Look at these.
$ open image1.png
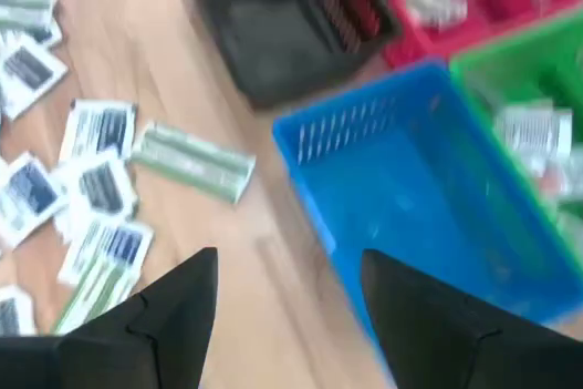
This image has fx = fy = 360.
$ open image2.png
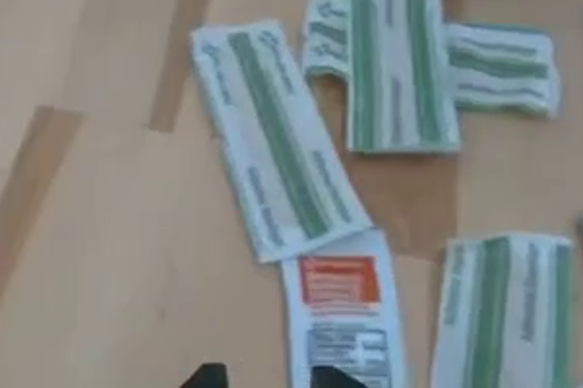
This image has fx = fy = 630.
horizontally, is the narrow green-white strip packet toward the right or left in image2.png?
Right
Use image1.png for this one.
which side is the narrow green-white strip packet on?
Left
